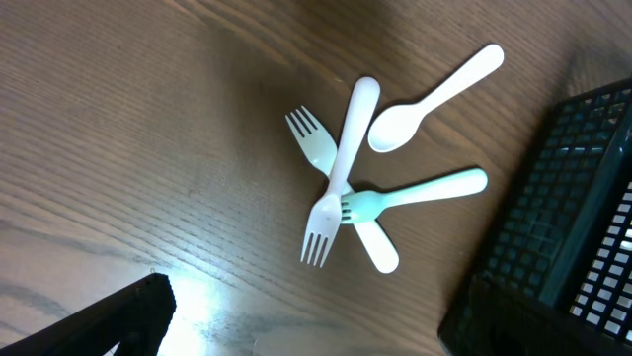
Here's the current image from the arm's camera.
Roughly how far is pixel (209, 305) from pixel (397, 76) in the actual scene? ~24.7 cm
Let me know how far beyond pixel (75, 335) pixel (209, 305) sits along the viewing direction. ~19.5 cm
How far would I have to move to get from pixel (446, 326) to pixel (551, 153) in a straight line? ~18.2 cm
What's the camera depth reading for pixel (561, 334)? ~6.1 cm
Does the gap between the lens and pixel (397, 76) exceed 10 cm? Yep
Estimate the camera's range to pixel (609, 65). ~32.9 cm
